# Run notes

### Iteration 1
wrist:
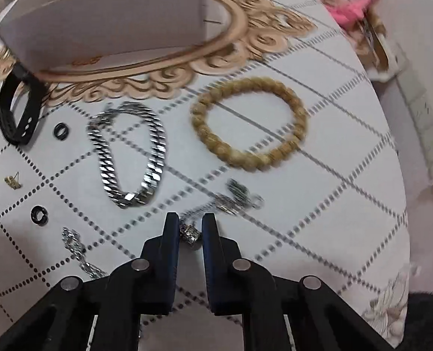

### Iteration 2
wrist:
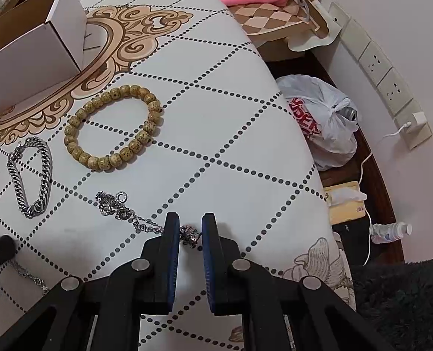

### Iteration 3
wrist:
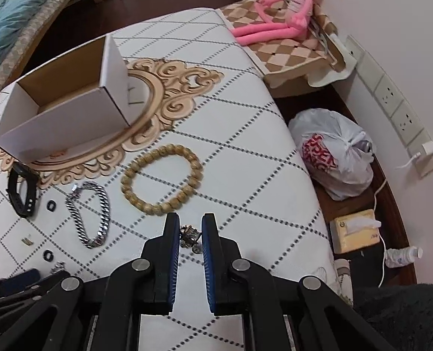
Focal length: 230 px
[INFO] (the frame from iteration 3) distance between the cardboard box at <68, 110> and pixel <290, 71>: 57.6 cm
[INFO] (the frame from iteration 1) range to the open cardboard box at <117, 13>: 12.7 cm
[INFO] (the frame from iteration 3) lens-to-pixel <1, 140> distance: 18.9 cm
